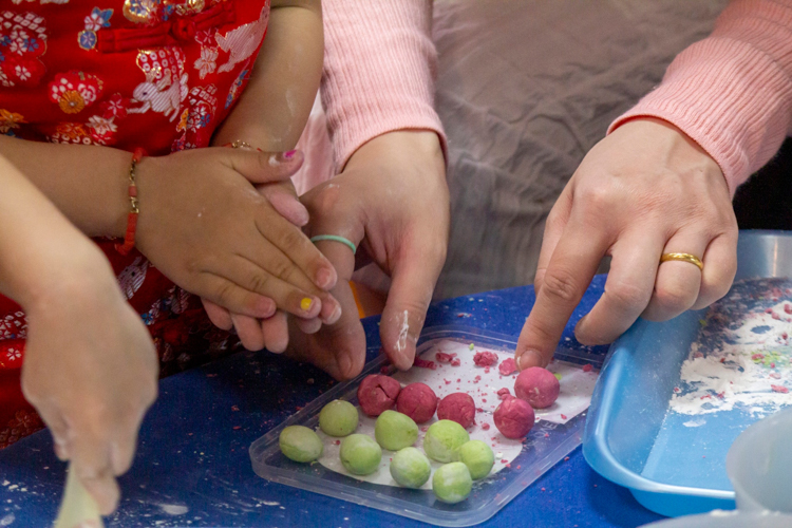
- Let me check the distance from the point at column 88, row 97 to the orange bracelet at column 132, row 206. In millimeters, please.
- approximately 58 millimeters
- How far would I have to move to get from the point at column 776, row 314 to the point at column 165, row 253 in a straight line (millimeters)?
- approximately 331 millimeters
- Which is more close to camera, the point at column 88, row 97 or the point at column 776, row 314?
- the point at column 88, row 97
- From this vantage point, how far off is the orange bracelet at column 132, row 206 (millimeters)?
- approximately 483 millimeters
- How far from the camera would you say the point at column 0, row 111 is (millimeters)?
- approximately 489 millimeters
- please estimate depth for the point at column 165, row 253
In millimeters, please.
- approximately 490 millimeters
